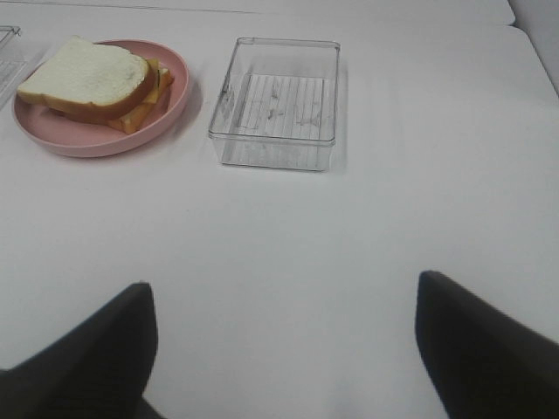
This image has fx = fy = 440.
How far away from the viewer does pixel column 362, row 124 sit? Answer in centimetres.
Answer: 52.5 centimetres
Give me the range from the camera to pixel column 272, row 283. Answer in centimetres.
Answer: 39.0 centimetres
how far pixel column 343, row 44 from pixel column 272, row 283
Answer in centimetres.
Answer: 39.8 centimetres
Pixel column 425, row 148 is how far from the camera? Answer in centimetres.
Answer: 49.7 centimetres
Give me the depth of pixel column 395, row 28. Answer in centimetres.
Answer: 65.8 centimetres
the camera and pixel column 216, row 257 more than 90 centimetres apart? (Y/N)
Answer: N
